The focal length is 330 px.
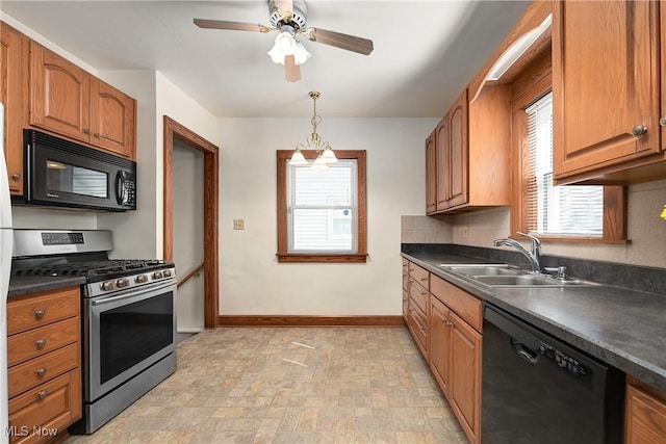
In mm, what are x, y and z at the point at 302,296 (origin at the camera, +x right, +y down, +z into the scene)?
(-362, 883, 3859)

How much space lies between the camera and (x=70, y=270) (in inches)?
72.1

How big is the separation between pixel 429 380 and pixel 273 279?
6.80 feet

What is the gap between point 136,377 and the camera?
7.10ft

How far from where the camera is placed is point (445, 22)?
2.03 meters

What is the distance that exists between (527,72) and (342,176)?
6.93ft

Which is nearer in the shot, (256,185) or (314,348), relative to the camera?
(314,348)

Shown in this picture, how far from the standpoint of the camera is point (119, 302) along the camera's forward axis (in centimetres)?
200

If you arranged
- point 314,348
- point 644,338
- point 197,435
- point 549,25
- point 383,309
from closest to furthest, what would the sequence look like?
point 644,338
point 549,25
point 197,435
point 314,348
point 383,309

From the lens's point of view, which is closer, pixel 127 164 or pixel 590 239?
pixel 590 239

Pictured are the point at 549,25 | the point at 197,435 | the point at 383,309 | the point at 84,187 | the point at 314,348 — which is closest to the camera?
the point at 549,25

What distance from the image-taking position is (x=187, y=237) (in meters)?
3.86

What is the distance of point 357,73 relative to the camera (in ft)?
8.90

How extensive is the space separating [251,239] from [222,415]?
2115 mm

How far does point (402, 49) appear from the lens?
2.33 meters

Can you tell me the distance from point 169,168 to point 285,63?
148cm

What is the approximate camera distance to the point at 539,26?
154 centimetres

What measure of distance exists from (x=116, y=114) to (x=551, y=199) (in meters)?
3.15

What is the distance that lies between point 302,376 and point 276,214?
1.90 m

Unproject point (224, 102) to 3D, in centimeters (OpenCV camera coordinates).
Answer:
(-112, -124, 338)

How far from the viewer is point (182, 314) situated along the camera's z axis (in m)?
3.87

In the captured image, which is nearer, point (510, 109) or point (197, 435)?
point (197, 435)

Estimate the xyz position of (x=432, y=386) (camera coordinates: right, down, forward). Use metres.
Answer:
(0.72, 1.19, 2.36)
